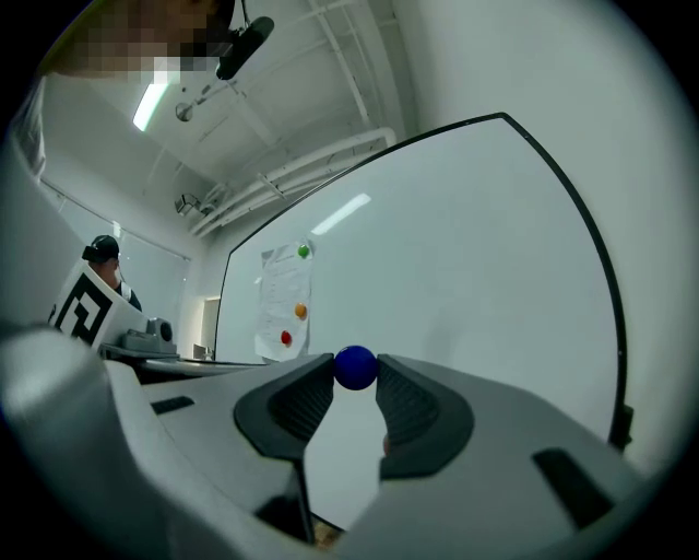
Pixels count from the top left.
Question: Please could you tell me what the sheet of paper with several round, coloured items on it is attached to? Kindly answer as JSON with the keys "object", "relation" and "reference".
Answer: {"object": "sheet of paper", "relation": "on", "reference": "whiteboard"}

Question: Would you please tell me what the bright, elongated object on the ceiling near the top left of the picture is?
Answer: It is a ceiling light.

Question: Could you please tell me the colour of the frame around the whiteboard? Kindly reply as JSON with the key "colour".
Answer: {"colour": "black"}

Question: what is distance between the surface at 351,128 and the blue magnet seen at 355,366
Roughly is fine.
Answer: Around 97 inches

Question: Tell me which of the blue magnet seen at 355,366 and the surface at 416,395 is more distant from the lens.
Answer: The blue magnet seen at 355,366

